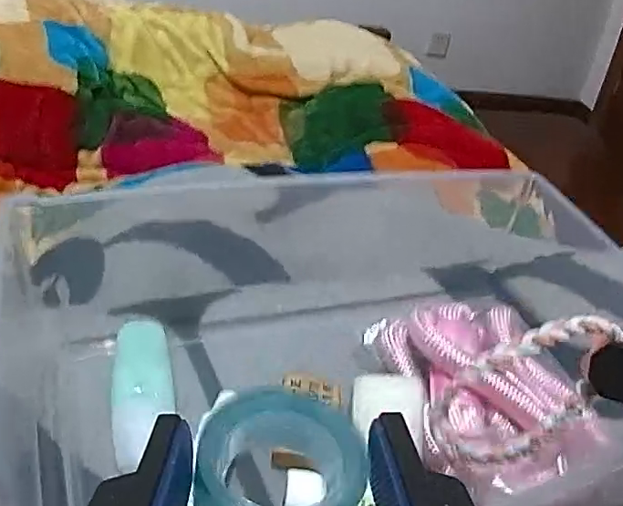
Input: Camera distance of the patchwork quilt at x=120, y=110, in centimeters? A rough figure will do. Just the number.
Output: 66
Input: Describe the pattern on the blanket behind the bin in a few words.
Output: Large, irregular multicoloured patches
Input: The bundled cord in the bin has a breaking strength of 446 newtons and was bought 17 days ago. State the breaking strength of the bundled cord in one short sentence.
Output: The bundled cord has a breaking strength of 446 newtons.
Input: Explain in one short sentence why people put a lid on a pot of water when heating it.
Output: A lid traps heat and steam, so the water boils sooner.
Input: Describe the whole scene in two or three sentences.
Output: A gripper is closed around or poised at a teal ring inside a see-through bin, which also holds a bundle of shiny pink cord, a braided loop, a mint-green and white rounded item and a few small blocks. Behind the bin is a colourful blanket, with a pale wall and a dark floor in the background.
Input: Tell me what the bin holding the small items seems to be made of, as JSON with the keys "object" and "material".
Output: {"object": "bin", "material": "translucent plastic"}
